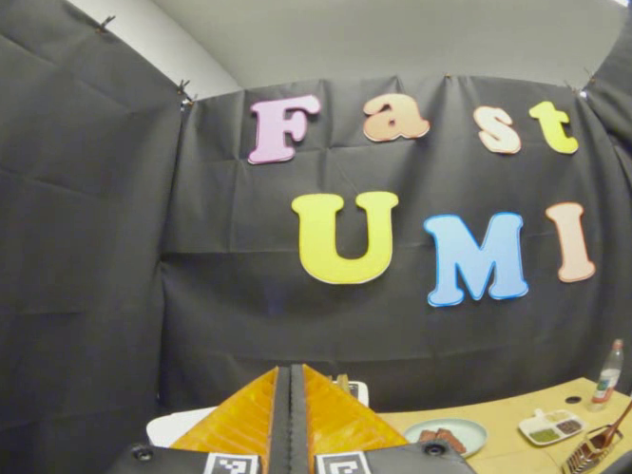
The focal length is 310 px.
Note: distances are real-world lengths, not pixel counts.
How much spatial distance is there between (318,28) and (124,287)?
2753mm

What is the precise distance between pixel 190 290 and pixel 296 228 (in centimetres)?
45.5

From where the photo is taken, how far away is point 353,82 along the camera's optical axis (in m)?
1.175

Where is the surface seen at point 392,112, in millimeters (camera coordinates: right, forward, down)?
(314, 1081, -552)

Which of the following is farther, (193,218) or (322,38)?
(322,38)

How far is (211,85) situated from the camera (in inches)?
100.08

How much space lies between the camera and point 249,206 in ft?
3.500

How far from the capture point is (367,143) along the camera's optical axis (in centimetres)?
106.4

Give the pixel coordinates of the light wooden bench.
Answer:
(511, 459)

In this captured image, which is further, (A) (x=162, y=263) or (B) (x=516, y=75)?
(B) (x=516, y=75)

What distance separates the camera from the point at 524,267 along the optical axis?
2.706ft

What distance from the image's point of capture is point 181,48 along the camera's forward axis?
6.637ft

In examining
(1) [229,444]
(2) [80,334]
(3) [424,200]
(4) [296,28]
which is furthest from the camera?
(4) [296,28]

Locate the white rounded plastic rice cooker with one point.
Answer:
[174,426]

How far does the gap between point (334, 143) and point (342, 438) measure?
1.114 m

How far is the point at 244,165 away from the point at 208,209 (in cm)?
24.0

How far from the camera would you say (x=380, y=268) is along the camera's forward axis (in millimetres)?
922

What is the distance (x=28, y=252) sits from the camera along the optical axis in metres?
0.538

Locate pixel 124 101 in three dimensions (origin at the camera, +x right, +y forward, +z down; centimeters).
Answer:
(-73.7, 91.0, -61.6)
